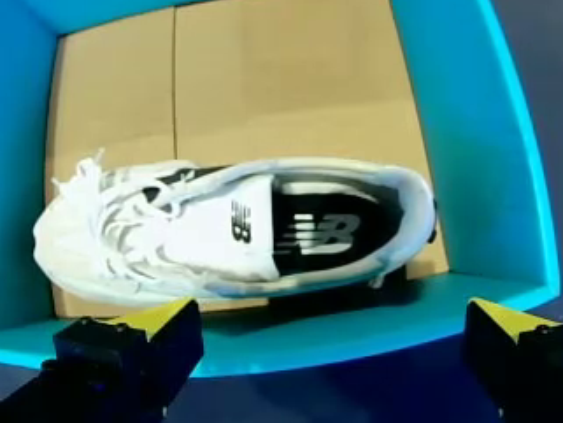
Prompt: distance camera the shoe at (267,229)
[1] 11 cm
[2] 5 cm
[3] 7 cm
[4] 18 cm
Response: [4] 18 cm

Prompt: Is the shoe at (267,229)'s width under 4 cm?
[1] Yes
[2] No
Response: [2] No

